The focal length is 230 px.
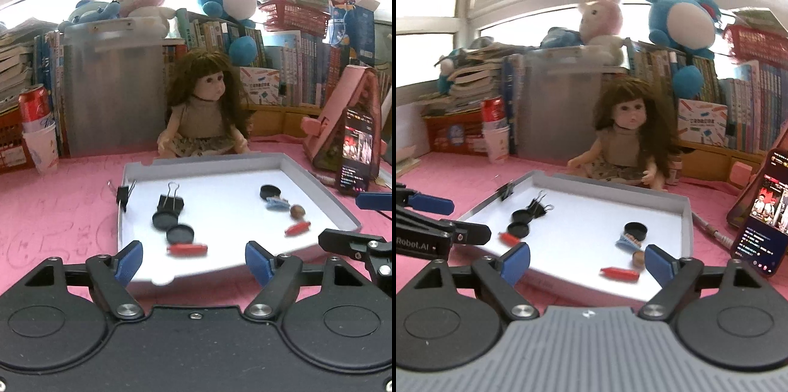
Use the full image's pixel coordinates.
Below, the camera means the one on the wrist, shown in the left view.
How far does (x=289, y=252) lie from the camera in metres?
0.213

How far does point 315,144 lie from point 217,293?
1.282ft

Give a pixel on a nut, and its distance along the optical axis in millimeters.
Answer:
[298, 210], 300 millimeters

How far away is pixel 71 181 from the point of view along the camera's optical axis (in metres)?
0.371

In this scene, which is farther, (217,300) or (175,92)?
(175,92)

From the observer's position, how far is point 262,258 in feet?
0.369

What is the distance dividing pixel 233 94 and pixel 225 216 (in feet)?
0.867

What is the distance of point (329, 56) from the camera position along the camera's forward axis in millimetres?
506

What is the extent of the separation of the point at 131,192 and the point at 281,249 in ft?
0.761

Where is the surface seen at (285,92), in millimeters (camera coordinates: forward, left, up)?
(521, -239, 274)

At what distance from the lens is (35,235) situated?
0.253 m

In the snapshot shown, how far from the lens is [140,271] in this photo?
0.223m

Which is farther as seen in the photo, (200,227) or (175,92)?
(175,92)

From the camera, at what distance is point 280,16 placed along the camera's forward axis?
0.437 m

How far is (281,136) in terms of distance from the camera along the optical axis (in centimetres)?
56.1

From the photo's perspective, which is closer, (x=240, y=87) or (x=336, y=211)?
(x=336, y=211)

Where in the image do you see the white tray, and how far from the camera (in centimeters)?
(311, 178), 34.3 centimeters

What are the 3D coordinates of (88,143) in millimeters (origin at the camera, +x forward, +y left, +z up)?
(454, 241, 116)

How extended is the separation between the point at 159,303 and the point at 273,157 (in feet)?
1.100
